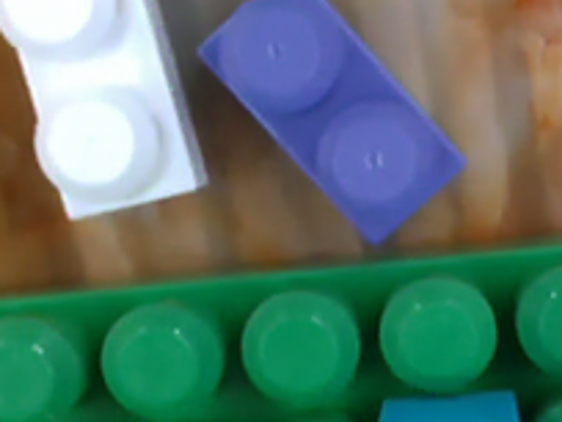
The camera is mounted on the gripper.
Query: i need the depth for the surface at (428, 368)
Answer in a sentence.
Result: The z-distance from the camera to the surface at (428, 368) is 27.9 centimeters.
Query: What's the distance from my viewpoint to the surface at (257, 191)? Answer in a sentence.
Result: The camera is separated from the surface at (257, 191) by 32.2 centimeters.
Query: i need the depth for the surface at (464, 186)
Answer in a sentence.
Result: The camera depth at the surface at (464, 186) is 31.7 centimeters.
